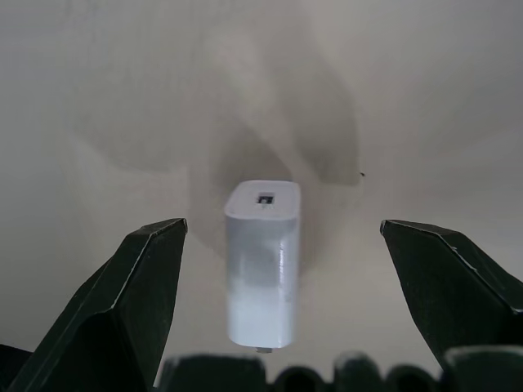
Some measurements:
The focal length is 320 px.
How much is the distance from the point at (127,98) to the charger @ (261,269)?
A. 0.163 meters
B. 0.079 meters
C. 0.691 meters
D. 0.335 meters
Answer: B
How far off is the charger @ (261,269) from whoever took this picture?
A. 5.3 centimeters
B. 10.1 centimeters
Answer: B
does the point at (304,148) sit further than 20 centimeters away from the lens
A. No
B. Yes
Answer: A
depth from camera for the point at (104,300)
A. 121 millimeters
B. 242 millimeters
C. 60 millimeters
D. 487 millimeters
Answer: C
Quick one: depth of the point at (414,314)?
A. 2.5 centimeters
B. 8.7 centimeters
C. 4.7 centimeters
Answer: B
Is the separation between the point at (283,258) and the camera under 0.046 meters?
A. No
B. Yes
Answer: A
